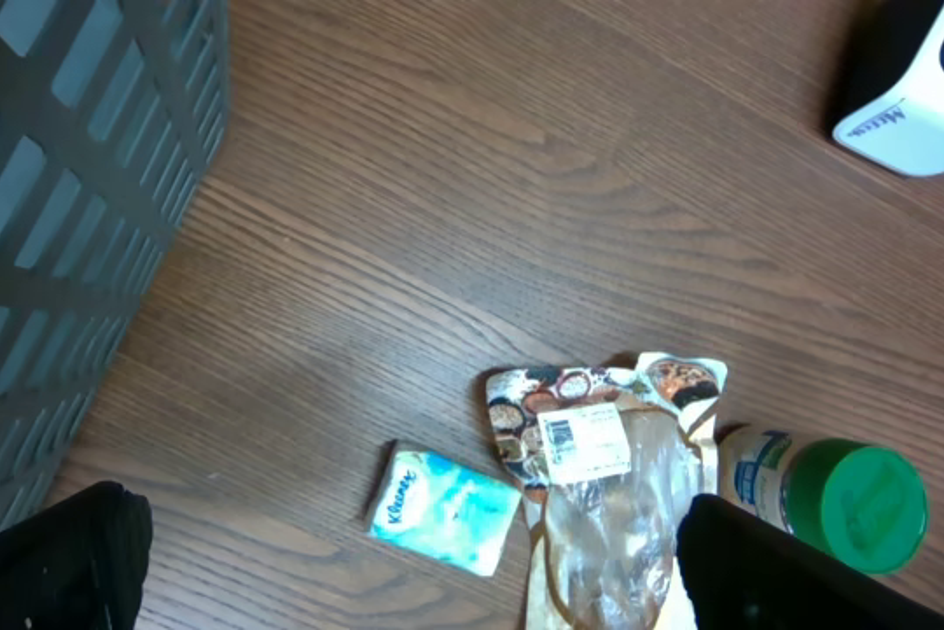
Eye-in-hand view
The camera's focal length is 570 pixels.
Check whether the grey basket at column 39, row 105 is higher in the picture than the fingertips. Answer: Yes.
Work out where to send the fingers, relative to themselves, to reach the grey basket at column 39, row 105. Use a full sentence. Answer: To bring the fingertips to the grey basket, the gripper must move 81mm left, 59mm up and 61mm forward.
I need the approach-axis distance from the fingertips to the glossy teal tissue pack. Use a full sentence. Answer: The fingertips would draw level with the glossy teal tissue pack after a forward move of 161mm.
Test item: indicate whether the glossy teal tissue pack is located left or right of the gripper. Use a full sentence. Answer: Measured against the claw, the glossy teal tissue pack lies right.
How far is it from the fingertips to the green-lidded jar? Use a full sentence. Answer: The distance separating the green-lidded jar from the fingertips is 298mm.
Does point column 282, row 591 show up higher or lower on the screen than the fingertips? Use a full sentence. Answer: In the photo, point column 282, row 591 appears lower than the fingertips.
